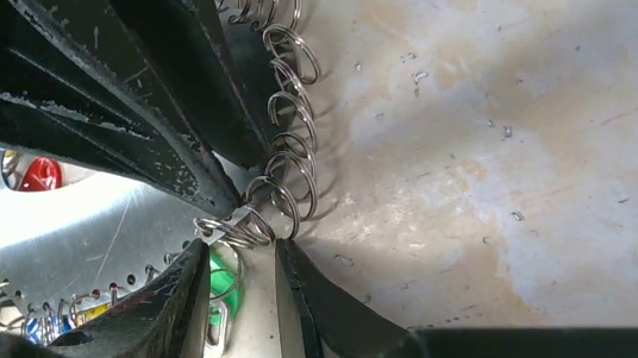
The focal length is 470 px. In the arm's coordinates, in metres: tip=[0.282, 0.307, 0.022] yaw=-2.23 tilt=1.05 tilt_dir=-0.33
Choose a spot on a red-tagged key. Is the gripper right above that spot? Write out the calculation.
Red-tagged key: at (44, 173)
Where the gripper would land: (258, 248)
Error right in the image: about -0.104 m
Error up in the image: about 0.030 m
Image right, in the arm's axes = (cos(yaw), sin(yaw)) = (cos(-2.23), sin(-2.23)) = (-0.612, -0.790)
Image up, in the arm's axes = (-sin(yaw), cos(yaw)) = (0.790, -0.612)
Move = error right * image right + error up * image up = -0.104 * (-0.612, -0.790) + 0.030 * (0.790, -0.612) = (0.087, 0.064) m
Goal = tip + move = (0.282, 0.307) + (0.087, 0.064) = (0.369, 0.371) m
Length of the move = sqrt(0.087^2 + 0.064^2) = 0.108 m
Lined up (within 0.02 m)? 0.108 >= 0.02, so no
